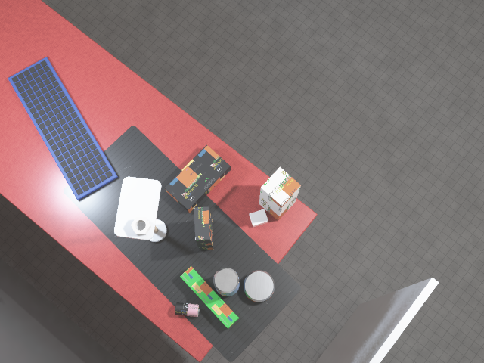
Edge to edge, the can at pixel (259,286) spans 0.08 m.
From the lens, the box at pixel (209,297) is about 1.78 m away.
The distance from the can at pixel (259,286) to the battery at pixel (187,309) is 0.20 m.
